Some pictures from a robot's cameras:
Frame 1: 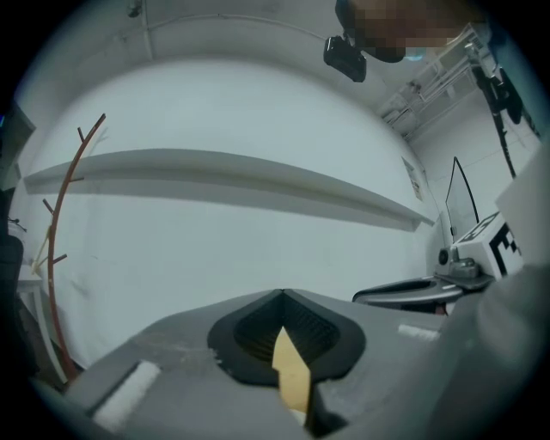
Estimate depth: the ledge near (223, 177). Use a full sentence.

In this image, the depth of the ledge near (223, 177) is roughly 578 millimetres.

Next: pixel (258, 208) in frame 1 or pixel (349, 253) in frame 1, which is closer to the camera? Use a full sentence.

Of pixel (258, 208) in frame 1 and pixel (349, 253) in frame 1, the camera is closer to pixel (258, 208) in frame 1.

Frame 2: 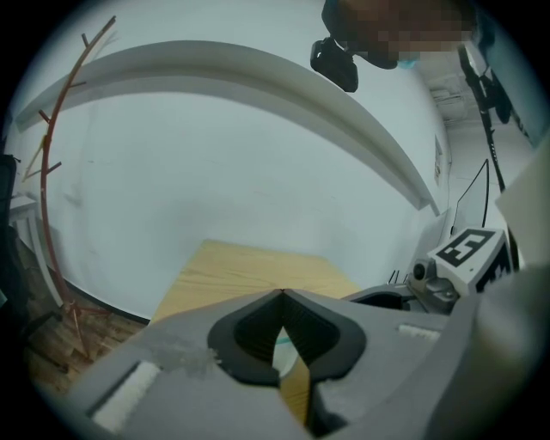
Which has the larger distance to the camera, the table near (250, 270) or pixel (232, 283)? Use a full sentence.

Between the table near (250, 270) and pixel (232, 283), the one lying at greater depth is the table near (250, 270).

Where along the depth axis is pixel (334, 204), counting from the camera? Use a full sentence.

The distance between the lens and pixel (334, 204) is 622 millimetres.

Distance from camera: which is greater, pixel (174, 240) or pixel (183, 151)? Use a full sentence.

Between pixel (174, 240) and pixel (183, 151), the one lying at greater depth is pixel (174, 240).

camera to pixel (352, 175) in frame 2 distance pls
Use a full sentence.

Along the camera's viewing axis, pixel (352, 175) in frame 2 is 615 millimetres out.

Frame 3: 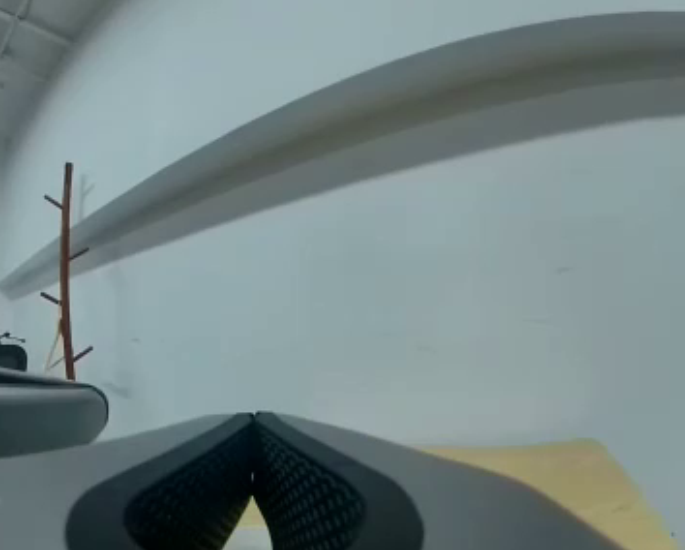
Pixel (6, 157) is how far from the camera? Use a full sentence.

The estimated depth of pixel (6, 157) from the camera is 1596 millimetres.

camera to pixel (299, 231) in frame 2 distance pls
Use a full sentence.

In camera coordinates, pixel (299, 231) in frame 2 has a depth of 601 millimetres.

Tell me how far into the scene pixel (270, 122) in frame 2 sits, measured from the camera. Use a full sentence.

The image puts pixel (270, 122) in frame 2 at a depth of 447 millimetres.

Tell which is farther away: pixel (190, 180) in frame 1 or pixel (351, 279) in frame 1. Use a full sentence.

Of pixel (190, 180) in frame 1 and pixel (351, 279) in frame 1, the camera is farther from pixel (351, 279) in frame 1.

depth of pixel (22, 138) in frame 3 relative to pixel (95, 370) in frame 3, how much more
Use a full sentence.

How much farther pixel (22, 138) in frame 3 is than pixel (95, 370) in frame 3 from the camera: 432 millimetres.

